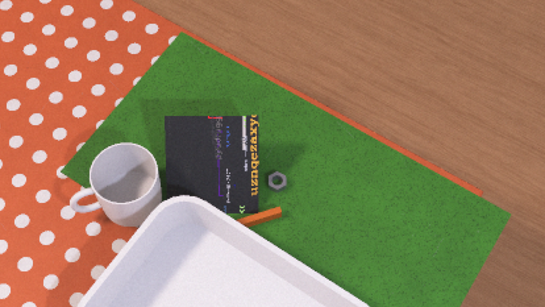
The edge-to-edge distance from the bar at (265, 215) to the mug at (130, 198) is 10.1cm.
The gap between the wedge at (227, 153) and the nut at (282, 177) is 1.5cm.
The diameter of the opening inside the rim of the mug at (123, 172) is 9.0cm.
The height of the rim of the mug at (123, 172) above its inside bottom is 8.1cm.
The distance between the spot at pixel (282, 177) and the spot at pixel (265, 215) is 6.8cm.
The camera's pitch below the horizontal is 62°.
